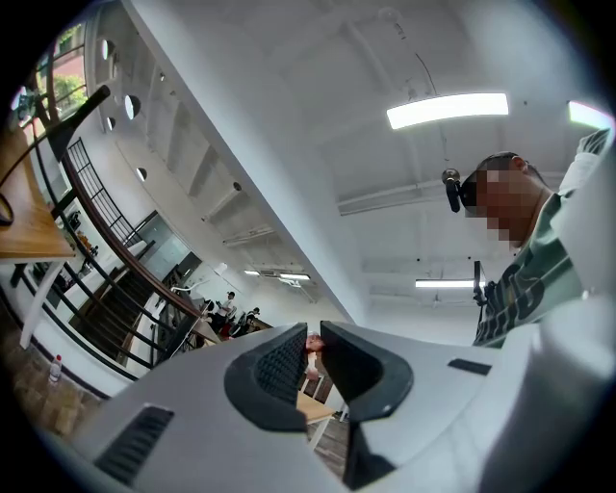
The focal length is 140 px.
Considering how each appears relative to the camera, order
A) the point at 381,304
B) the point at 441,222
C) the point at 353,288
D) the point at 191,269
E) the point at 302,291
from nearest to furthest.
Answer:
the point at 441,222
the point at 353,288
the point at 381,304
the point at 302,291
the point at 191,269

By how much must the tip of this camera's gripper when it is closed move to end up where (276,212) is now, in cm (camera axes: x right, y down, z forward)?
(-37.2, -45.0, 138.9)

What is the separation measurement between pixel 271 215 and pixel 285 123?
4.735ft

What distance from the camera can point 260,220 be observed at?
13.548 ft

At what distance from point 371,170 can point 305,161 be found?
103.6 centimetres

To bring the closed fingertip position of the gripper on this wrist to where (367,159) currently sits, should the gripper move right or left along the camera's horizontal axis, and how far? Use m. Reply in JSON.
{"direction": "right", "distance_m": 0.856}

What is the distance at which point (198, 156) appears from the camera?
329.5cm

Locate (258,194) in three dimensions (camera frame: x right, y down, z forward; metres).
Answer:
(-0.531, -0.554, 1.377)

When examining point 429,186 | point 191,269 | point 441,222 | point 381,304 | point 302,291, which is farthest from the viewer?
point 191,269

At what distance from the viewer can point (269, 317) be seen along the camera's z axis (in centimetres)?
544.7

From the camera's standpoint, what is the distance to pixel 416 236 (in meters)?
2.360

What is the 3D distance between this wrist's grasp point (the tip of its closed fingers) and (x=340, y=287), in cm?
251.2

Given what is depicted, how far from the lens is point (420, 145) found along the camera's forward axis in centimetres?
147.0

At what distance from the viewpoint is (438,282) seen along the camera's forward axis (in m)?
2.048

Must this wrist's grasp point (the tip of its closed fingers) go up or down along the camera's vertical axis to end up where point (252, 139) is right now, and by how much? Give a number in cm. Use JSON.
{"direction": "up", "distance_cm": 125.0}

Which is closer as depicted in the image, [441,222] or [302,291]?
[441,222]

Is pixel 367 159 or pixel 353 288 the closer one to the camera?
pixel 367 159

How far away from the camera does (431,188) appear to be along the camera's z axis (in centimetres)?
170.7

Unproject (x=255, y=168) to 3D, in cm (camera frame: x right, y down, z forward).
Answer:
(-56.1, -82.8, 131.2)

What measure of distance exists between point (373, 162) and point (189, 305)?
2.786m

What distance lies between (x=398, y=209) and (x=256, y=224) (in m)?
3.860

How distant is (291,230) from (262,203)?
43.6cm

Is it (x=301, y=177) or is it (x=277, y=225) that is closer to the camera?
(x=277, y=225)

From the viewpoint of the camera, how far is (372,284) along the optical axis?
3.681 metres

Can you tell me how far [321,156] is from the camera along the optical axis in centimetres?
221.1

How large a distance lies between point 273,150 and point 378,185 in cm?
168.6

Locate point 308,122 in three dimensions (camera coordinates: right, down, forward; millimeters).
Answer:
(-40, -2010, 1877)
